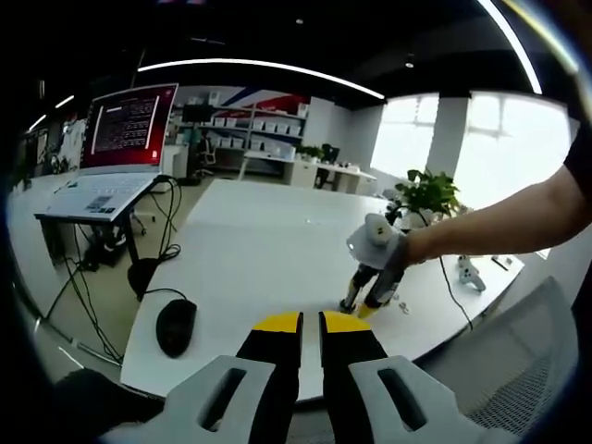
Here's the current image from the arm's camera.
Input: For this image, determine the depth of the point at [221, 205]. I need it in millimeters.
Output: 750 millimeters
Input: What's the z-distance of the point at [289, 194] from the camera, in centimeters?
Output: 109.2 centimeters
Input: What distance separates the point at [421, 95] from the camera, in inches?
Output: 112.6 inches
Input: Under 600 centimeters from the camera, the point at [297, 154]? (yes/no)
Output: yes
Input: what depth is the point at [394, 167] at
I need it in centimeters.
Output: 369.8 centimeters
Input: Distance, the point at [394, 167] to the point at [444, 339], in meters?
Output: 3.993 meters
